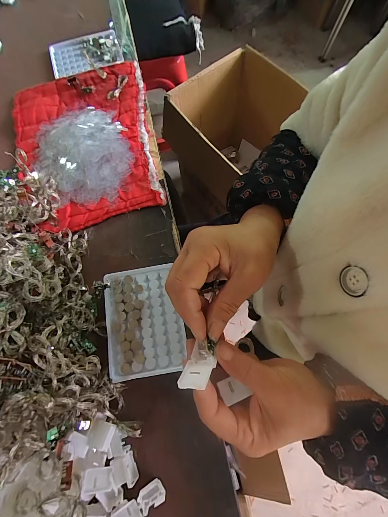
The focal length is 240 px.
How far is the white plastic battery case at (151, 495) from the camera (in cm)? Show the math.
Edge pixels: (139, 507), (163, 486)
Actual size ≈ 3.4 cm
Size in pixels = √((163 − 139)² + (507 − 486)²) = 32 px
Distance = focal length × actual size ÷ size in pixels = 240 × 3.4 ÷ 32 = 25.5 cm
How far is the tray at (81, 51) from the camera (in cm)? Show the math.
Edge pixels: (51, 63), (119, 45)
Actual size ≈ 13.6 cm
Size in pixels = √((119 − 51)² + (63 − 45)²) = 70 px
Distance = focal length × actual size ÷ size in pixels = 240 × 13.6 ÷ 70 = 46.6 cm
